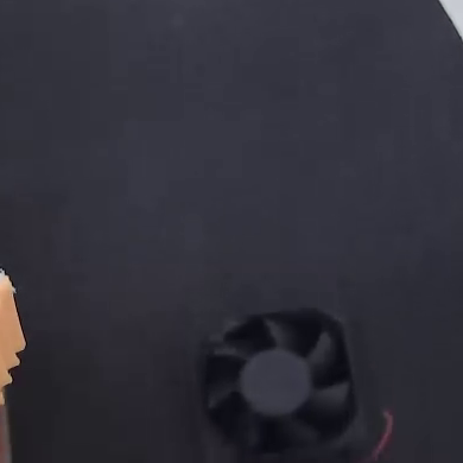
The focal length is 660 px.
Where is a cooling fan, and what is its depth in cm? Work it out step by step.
Position in the image: (278, 380)
Edge pixels: (203, 390), (353, 380)
Size in pixels = sqrt((353 - 203)^2 + (390 - 380)^2) = 150 px
Real size: about 9.0 cm
Depth = focal length * real size / size in pixels = 660 * 9.0 / 150 = 39.6 cm
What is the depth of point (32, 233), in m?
0.490
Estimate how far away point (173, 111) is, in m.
0.540
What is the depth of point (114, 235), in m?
0.479
